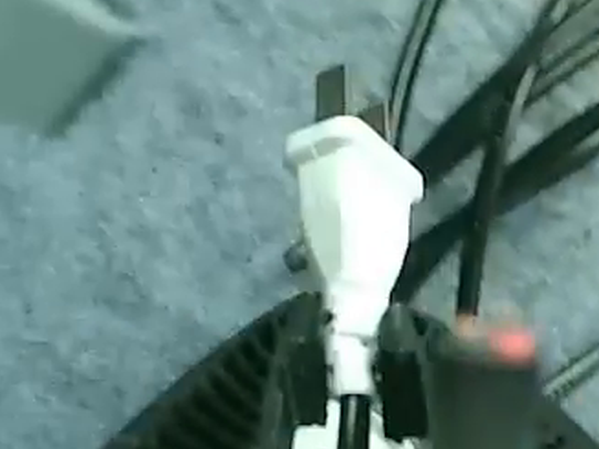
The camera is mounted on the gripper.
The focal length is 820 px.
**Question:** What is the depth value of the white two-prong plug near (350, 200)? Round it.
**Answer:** 13 centimeters

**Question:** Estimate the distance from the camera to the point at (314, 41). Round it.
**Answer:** 20 centimeters

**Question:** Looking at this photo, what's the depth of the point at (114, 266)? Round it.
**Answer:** 19 centimeters

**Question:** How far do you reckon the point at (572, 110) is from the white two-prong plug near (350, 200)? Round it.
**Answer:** 9 centimeters

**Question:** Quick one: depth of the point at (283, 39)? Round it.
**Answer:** 20 centimeters

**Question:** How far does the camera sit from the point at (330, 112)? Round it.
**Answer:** 13 centimeters

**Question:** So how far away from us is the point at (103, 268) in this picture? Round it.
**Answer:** 19 centimeters

